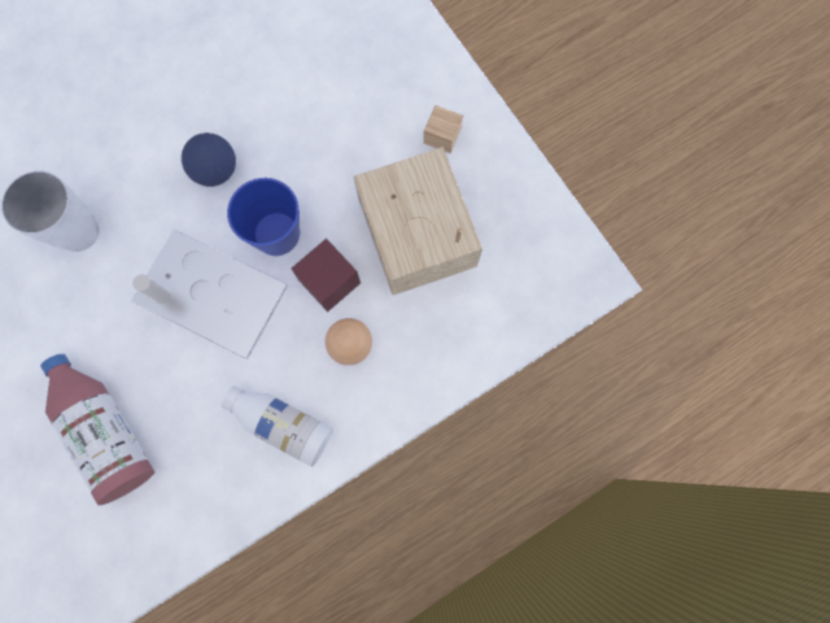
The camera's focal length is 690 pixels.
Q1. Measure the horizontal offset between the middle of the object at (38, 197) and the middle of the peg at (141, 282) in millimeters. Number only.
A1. 145

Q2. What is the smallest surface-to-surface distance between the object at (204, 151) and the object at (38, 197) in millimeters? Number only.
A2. 123

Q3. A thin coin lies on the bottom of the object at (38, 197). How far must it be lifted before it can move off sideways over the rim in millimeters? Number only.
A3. 102

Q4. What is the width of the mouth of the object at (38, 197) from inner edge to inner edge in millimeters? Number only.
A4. 73

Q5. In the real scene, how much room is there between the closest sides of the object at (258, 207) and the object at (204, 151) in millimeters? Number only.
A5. 51

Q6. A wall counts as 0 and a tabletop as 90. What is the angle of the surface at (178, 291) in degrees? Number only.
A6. 90

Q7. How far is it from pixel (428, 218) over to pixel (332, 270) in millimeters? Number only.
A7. 128

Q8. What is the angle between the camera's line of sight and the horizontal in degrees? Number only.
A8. 77

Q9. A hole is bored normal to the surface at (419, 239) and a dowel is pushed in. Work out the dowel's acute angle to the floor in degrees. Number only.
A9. 90

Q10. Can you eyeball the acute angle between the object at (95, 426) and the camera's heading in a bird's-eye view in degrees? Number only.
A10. 33

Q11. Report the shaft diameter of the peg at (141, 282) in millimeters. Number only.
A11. 20

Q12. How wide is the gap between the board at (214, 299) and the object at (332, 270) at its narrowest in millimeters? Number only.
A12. 14

